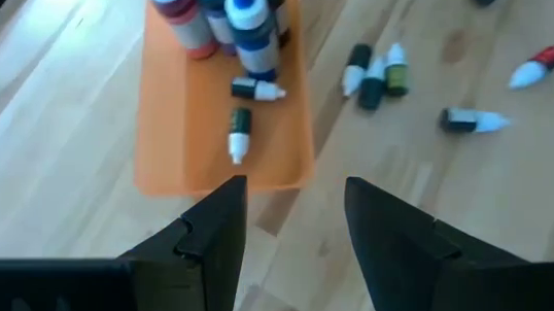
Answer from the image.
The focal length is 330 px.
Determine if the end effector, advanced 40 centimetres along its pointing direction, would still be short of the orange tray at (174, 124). No.
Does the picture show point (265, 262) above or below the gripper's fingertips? Below.
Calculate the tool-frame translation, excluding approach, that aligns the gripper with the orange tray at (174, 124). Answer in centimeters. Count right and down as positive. [-10.2, 4.2]
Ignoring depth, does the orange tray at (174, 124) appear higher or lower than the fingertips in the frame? Higher.
